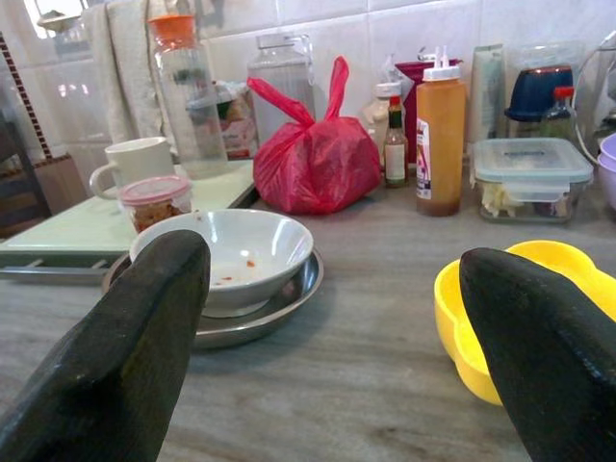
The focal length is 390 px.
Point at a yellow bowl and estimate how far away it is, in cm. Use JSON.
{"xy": [563, 259], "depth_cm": 26.6}
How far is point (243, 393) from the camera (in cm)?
25.8
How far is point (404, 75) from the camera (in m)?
0.614
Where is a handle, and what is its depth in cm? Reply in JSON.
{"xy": [94, 187], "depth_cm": 53.2}
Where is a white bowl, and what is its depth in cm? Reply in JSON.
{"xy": [260, 247], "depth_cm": 37.9}
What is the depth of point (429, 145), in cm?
44.3
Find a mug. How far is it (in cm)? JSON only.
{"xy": [144, 158], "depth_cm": 55.0}
